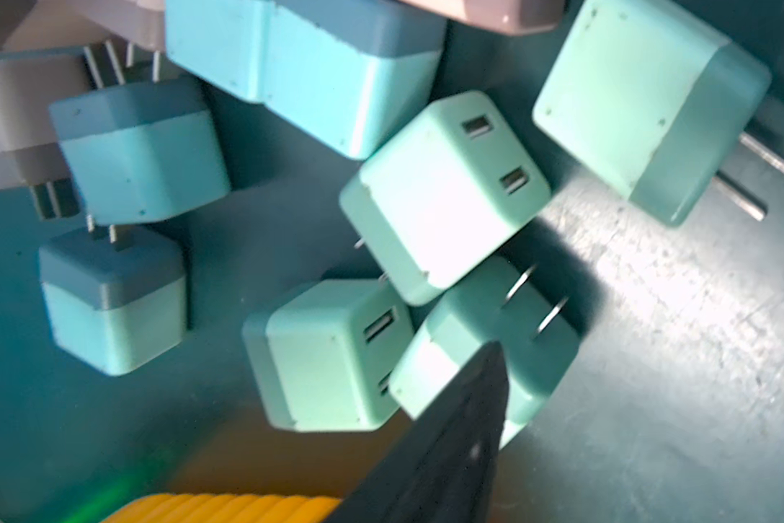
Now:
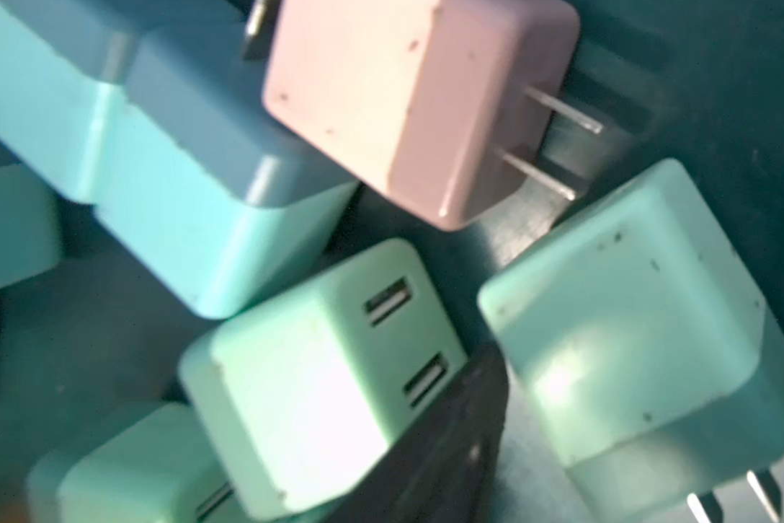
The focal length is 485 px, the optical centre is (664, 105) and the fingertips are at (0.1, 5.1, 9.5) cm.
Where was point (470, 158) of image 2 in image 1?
out of view
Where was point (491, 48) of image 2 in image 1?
out of view
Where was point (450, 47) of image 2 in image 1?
out of view
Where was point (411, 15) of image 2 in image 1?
out of view
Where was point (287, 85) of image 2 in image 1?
out of view
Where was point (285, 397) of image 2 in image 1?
[418, 199]
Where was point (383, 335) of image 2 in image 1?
[480, 146]
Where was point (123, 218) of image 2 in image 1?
[284, 100]
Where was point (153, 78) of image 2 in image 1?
out of view
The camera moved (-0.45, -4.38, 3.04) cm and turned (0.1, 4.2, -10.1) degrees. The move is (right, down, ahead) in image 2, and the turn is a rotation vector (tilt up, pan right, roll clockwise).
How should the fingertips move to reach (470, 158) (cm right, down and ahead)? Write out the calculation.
Same point in image 1: out of view, so can't triangulate
Depth ≈ 8.0 cm
Right of the camera = (x - centre x) * depth / focal length = (470 - 664) * 8.0 / 485 = -3.2 cm
Down from the camera = (y - centre y) * depth / focal length = (158 - 105) * 8.0 / 485 = 0.9 cm
From the fingertips = (right, down, depth) - fingertips = (-3.2, 0.9, 8.0) - (0.1, 5.1, 9.5) = (-3.3, -4.2, -1.5) cm
Between the fingers? no
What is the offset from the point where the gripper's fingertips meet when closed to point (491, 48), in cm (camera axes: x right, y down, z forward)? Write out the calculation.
Same point in image 1: out of view, so can't triangulate
Depth ≈ 7.6 cm
Right of the camera = (x - centre x) * depth / focal length = (491 - 664) * 7.6 / 485 = -2.7 cm
Down from the camera = (y - centre y) * depth / focal length = (48 - 105) * 7.6 / 485 = -0.9 cm
From the fingertips = (right, down, depth) - fingertips = (-2.7, -0.9, 7.6) - (0.1, 5.1, 9.5) = (-2.8, -6.0, -1.9) cm
Between the fingers? no
